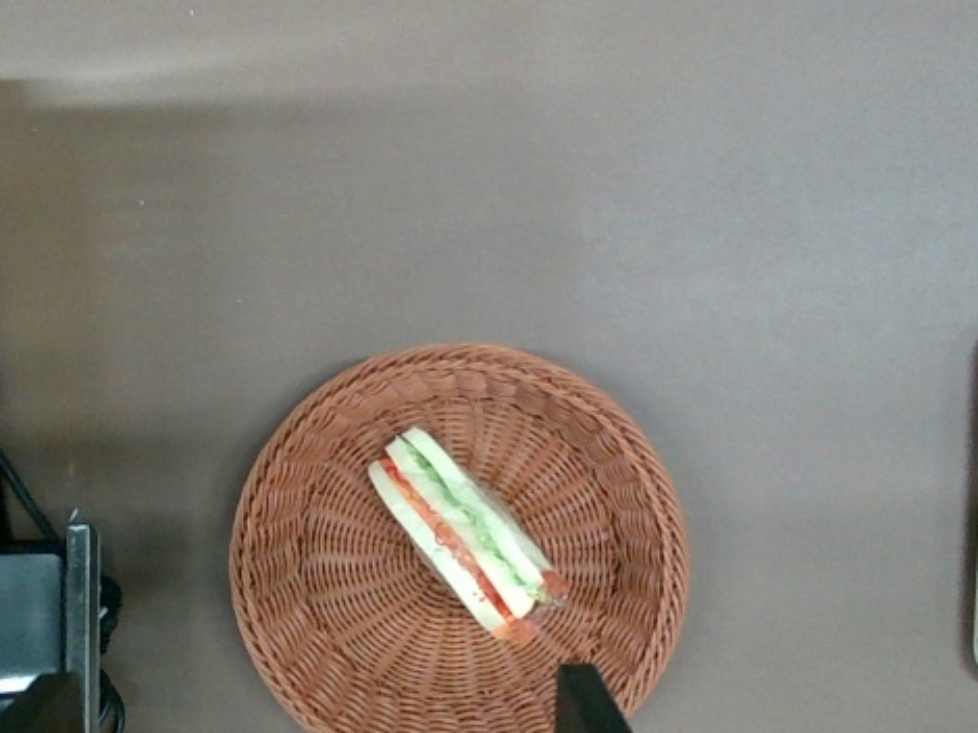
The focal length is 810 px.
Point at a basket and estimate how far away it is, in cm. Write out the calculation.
Position in the image: (323, 586)
Endpoints: (269, 688), (644, 435)
Apparent size = sqrt((644 - 269)**2 + (688 - 435)**2) = 452 px
Real size ~ 29.2 cm
Depth = focal length * real size / apparent size = 810 * 29.2 / 452 = 52.3 cm
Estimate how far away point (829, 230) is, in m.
0.54
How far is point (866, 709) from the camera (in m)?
0.57
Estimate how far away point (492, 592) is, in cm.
44.3
